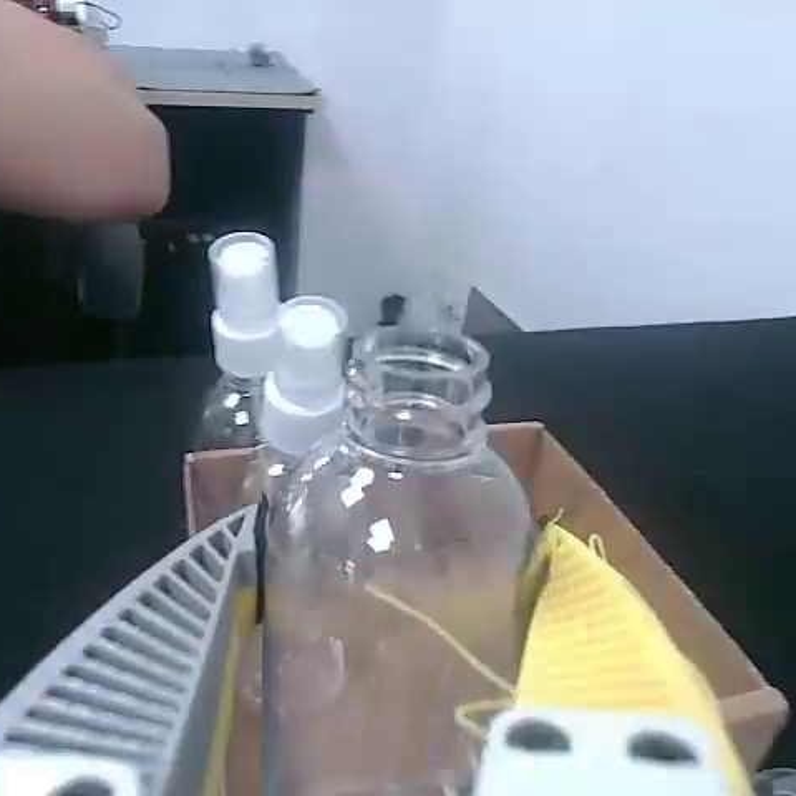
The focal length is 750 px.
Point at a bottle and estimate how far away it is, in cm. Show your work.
Position in the image: (402, 526)
Edges: (266, 559), (523, 566)
Span in pixels = √((523 − 266)² + (566 − 559)²) = 257 px
Actual span ≈ 3.8 cm
Distance = focal length × actual span ÷ span in pixels = 750 × 3.8 ÷ 257 = 11.1 cm
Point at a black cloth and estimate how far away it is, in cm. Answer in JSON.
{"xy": [12, 496], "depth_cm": 35.2}
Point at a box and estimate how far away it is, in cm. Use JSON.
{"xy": [558, 485], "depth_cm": 31.8}
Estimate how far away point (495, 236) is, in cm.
126.0
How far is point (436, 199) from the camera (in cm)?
140.2
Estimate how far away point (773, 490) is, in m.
0.417
